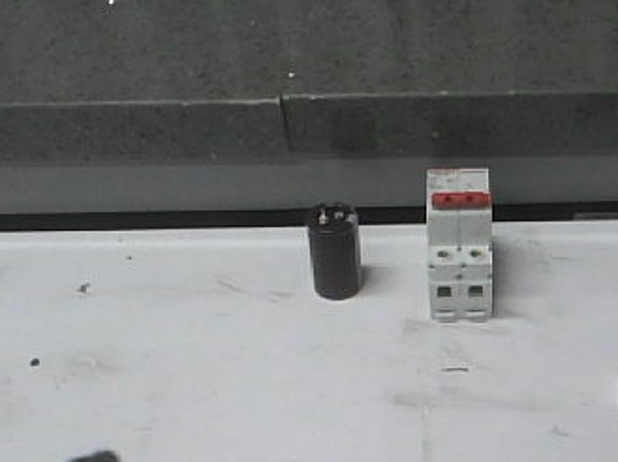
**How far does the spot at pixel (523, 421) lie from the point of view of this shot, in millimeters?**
454 millimeters.

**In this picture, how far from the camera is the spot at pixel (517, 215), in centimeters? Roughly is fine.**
60 centimeters.

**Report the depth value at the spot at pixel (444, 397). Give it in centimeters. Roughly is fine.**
47 centimeters.

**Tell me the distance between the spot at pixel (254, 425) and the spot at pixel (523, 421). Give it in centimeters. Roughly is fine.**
14 centimeters.

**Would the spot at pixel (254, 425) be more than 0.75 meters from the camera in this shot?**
No.

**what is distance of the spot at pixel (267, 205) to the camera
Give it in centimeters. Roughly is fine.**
61 centimeters.

